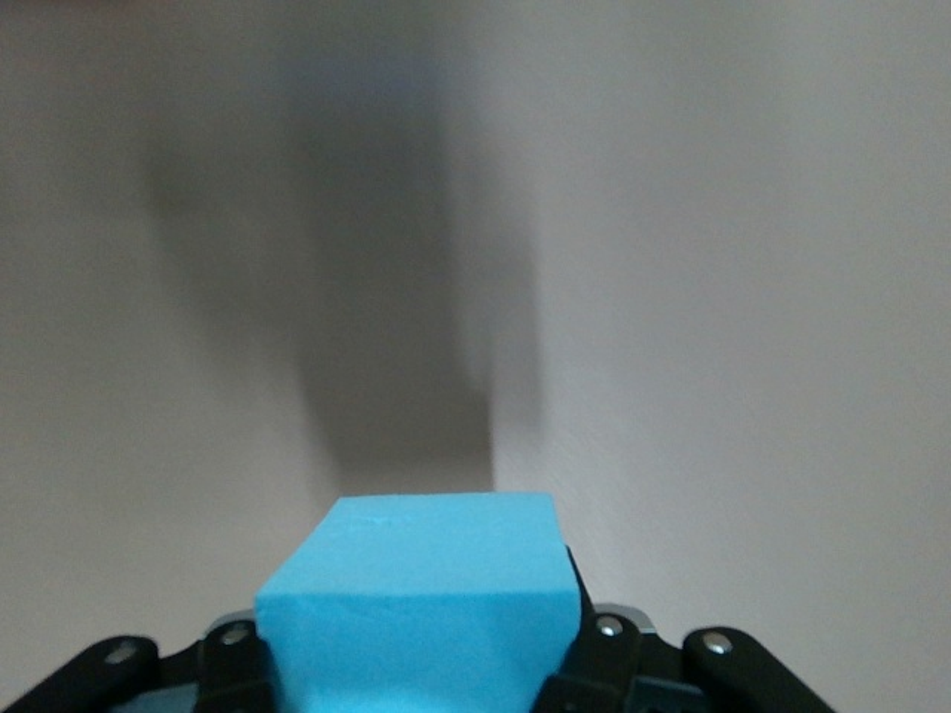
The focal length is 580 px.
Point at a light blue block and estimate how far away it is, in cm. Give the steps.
Location: (418, 602)
Opposite edges: (256, 603), (578, 603)
Apparent span = 578 − 256 = 322 px
Real span ≈ 5.8 cm
Distance = focal length × real span ÷ apparent span = 580 × 5.8 ÷ 322 = 10.4 cm
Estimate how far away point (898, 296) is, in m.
0.234
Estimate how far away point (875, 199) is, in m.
0.231
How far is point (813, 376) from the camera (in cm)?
23.6
